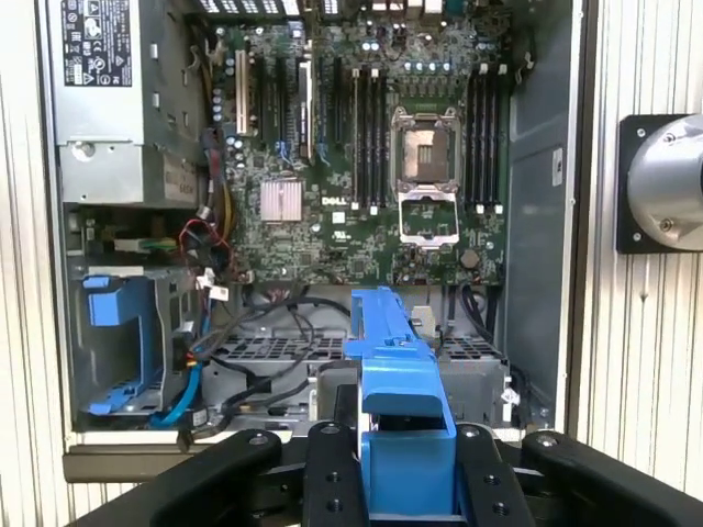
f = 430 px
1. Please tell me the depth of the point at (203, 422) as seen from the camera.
37.6 centimetres.
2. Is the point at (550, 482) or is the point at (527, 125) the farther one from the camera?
The point at (527, 125).
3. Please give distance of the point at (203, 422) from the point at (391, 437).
32.8 centimetres.
